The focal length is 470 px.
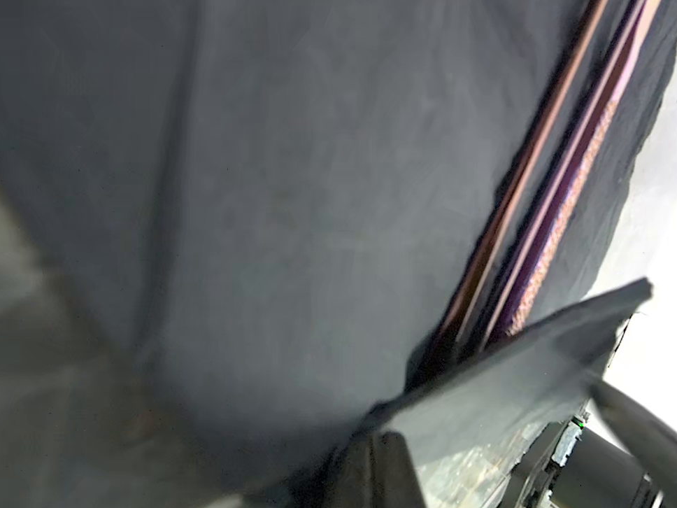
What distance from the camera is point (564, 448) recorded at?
1.267ft

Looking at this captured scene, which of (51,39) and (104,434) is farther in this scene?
(104,434)

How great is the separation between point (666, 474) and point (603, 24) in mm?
92

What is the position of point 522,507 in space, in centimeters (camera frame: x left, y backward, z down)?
(-12.7, -34.1, 16.1)

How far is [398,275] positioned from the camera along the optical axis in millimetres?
83

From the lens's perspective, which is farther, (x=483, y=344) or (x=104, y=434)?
(x=483, y=344)

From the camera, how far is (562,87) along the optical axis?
0.096 metres

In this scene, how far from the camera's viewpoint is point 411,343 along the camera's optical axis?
0.100 m

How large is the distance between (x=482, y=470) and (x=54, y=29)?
234 millimetres

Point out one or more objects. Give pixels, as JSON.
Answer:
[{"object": "napkin", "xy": [265, 110]}]

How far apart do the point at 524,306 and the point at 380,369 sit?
0.198 ft

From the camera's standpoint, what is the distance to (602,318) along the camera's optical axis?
0.120m

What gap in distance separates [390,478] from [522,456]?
287 mm

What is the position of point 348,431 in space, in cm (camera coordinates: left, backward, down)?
(-0.2, -9.6, 3.2)

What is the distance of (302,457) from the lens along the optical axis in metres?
0.088

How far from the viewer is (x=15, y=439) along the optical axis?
0.153 ft

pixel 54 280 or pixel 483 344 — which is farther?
pixel 483 344

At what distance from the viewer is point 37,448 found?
4.9cm
